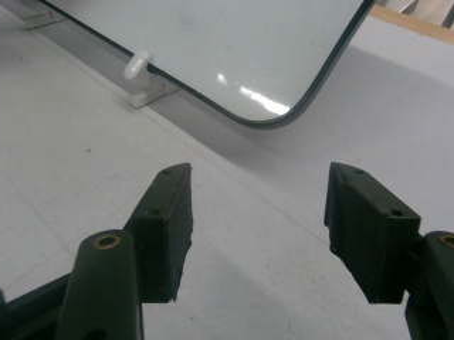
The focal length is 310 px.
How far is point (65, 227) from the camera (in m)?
0.16
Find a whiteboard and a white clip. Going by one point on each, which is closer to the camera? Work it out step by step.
Whiteboard: pixel (248, 53), depth: about 18.3 cm
White clip: pixel (158, 88), depth: about 23.0 cm
Comparison: 18.3 < 23.0
Answer: whiteboard
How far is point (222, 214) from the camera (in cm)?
17.4
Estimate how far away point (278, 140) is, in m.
0.21
